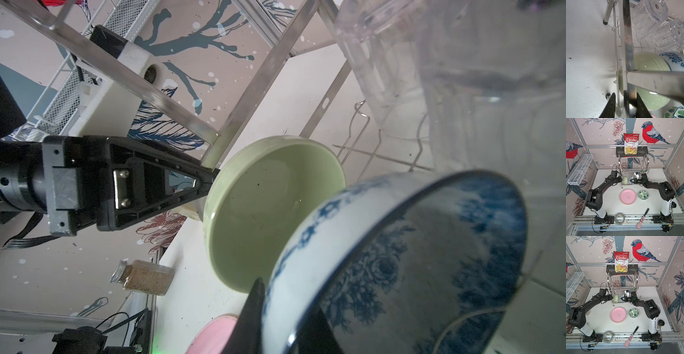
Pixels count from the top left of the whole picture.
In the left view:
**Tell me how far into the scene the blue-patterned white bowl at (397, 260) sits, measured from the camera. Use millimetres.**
116

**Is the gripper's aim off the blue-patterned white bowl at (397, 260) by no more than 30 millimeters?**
no

